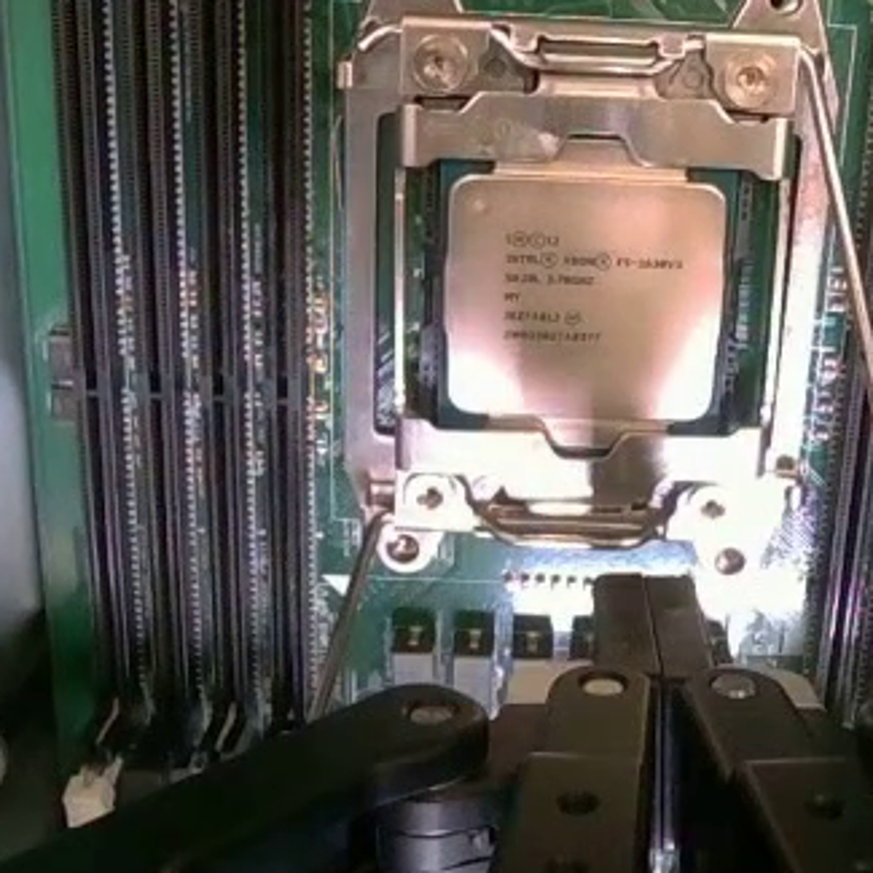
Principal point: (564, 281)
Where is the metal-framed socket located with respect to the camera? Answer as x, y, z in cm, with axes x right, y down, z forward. (0.2, -3.0, 15.9)
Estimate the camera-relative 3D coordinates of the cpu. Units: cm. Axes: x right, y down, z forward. (0.3, 0.3, 16.5)
